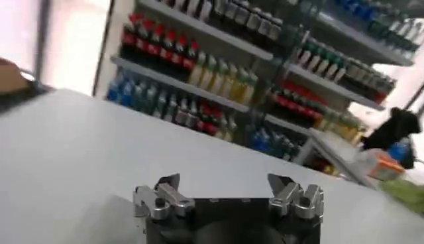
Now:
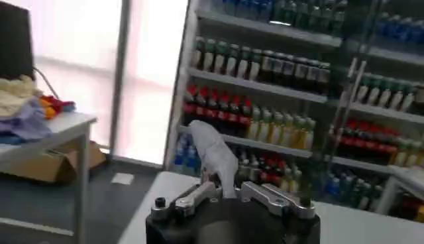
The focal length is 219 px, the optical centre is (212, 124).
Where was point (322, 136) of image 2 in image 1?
[261, 94]
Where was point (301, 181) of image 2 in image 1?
[234, 133]
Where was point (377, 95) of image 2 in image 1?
[317, 63]
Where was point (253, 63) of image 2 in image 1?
[205, 1]
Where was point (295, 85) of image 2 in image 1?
[245, 36]
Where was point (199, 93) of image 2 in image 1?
[142, 24]
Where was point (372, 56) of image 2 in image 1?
[320, 22]
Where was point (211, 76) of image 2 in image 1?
[159, 7]
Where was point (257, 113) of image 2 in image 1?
[202, 58]
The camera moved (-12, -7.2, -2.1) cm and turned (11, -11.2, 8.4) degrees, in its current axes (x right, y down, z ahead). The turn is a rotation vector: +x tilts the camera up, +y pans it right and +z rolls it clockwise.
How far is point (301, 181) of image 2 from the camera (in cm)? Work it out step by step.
Same point in image 1: (234, 133)
Lens distortion: small
Without the rotation = (234, 133) rotated by (-11, 11.2, -8.4) degrees = (284, 170)
Parallax in x = 284 − 301 = -17 px
Pixels from centre = 284 − 212 = 72 px
Depth = (focal length × move right − pixels from centre × move ahead) / parallax = (219 × (-12) − 72 × (-2.1)) / (-17) = (-2628 − (-151.2)) / (-17) = -2476.8 / (-17) = 145.7 cm
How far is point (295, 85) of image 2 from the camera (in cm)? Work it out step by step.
Same point in image 1: (245, 36)
Lens distortion: small
Without the rotation = (245, 36) rotated by (-11, 11.2, -8.4) degrees = (277, 72)
Parallax in x = 277 − 295 = -18 px
Pixels from centre = 277 − 212 = 65 px
Depth = (focal length × move right − pixels from centre × move ahead) / parallax = (219 × (-12) − 65 × (-2.1)) / (-18) = (-2628 − (-136.5)) / (-18) = -2491.5 / (-18) = 138.4 cm
